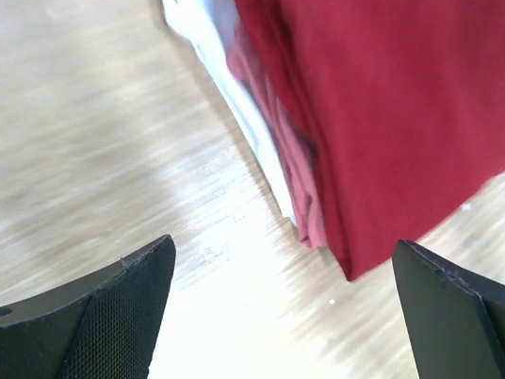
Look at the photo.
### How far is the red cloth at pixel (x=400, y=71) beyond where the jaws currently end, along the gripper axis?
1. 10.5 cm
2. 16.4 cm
2

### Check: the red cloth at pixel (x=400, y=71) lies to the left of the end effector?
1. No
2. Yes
1

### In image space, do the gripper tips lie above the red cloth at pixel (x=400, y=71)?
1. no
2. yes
1

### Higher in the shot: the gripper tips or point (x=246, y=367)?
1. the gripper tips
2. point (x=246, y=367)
1

